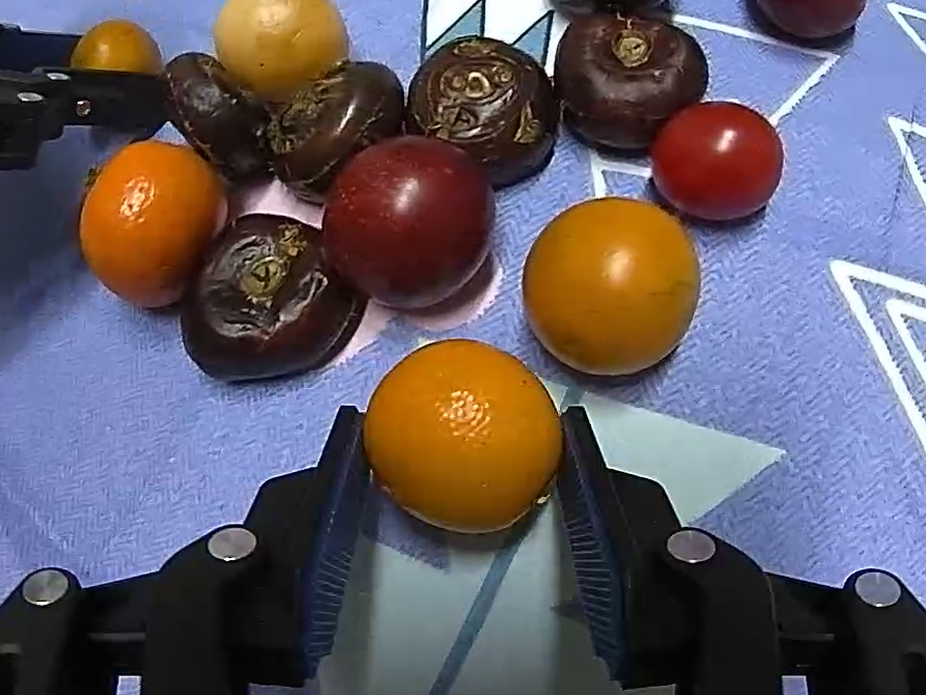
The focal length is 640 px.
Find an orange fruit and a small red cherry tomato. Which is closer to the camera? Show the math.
Orange fruit: pixel (463, 439), depth ≈ 10.2 cm
Small red cherry tomato: pixel (717, 159), depth ≈ 13.4 cm
Depths: 10.2 < 13.4
Closer: orange fruit
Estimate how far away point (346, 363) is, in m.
0.15
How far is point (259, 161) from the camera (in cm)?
17.2
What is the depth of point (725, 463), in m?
0.13
